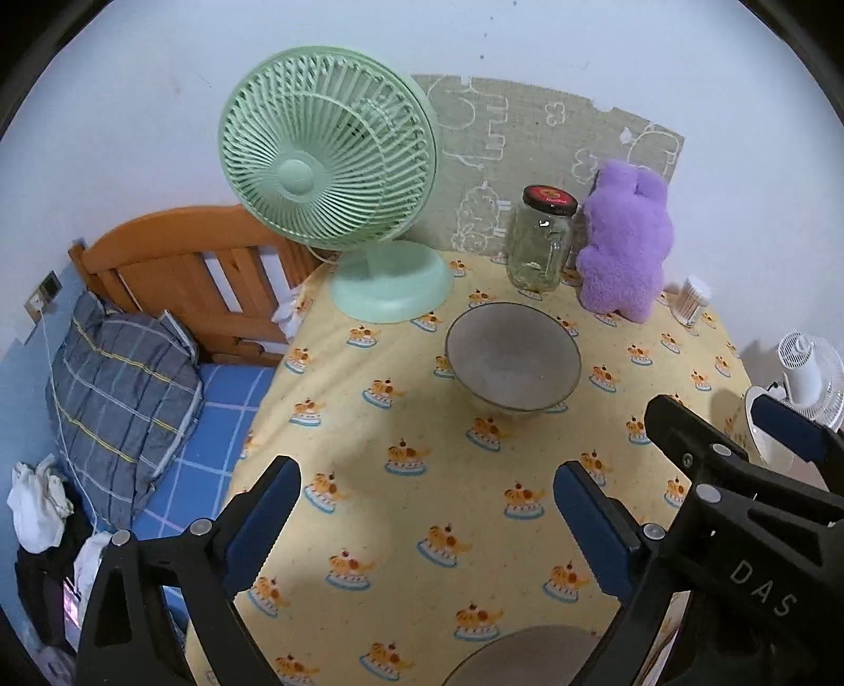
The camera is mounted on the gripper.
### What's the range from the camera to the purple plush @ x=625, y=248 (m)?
0.342m

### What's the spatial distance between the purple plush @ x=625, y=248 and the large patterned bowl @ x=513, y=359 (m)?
0.230m

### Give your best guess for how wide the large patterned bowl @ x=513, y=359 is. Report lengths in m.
0.129m

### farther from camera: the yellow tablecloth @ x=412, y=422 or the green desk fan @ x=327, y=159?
The yellow tablecloth

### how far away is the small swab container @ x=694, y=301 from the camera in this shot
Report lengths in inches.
14.7in

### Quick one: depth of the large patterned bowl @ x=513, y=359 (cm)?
30.7cm

